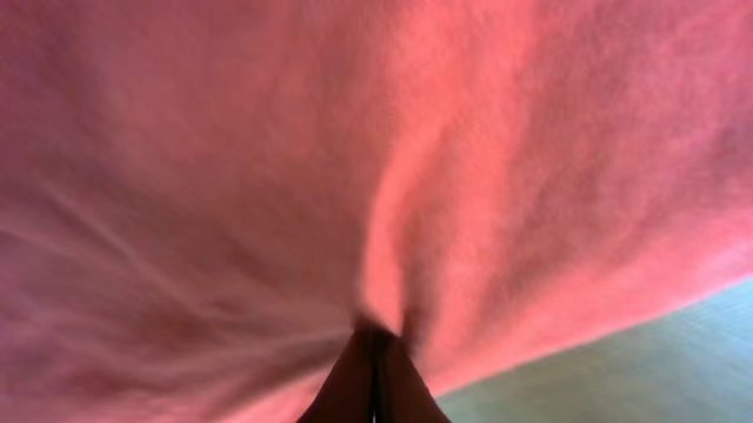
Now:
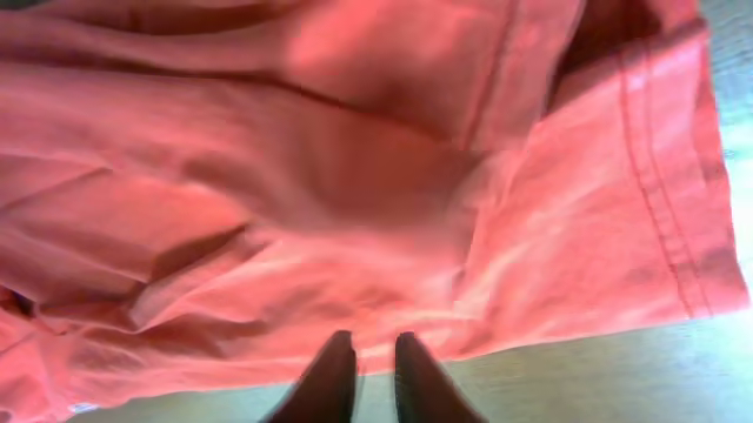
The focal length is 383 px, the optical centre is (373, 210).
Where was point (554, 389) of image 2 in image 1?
[582, 397]
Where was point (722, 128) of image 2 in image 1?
out of view
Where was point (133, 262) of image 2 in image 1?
out of view
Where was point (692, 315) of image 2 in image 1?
out of view
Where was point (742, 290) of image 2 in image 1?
out of view
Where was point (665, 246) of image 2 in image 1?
out of view
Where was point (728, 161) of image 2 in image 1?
out of view
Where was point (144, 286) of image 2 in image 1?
out of view
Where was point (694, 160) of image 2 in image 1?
out of view
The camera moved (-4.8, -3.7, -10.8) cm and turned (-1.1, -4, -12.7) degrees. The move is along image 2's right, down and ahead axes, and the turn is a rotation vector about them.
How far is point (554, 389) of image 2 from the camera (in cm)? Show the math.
Match in image 1: (582, 397)
Lens distortion: small
With the camera's turn undone = (582, 397) rotated by (1.1, 4, 12.7) degrees = (568, 440)
Shift in y = 440 - 389 = 51 px
Pixels from centre = 440 - 210 = 230 px
Depth = (focal length * move down - pixels from centre * move ahead) / shift = (383 * (-3.7) - 230 * (-10.8)) / 51 = (-1417.1 - (-2484)) / 51 = 1066.9 / 51 = 20.9 cm
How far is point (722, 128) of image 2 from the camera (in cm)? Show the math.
Match in image 1: out of view, so can't triangulate
Depth: about 12.6 cm
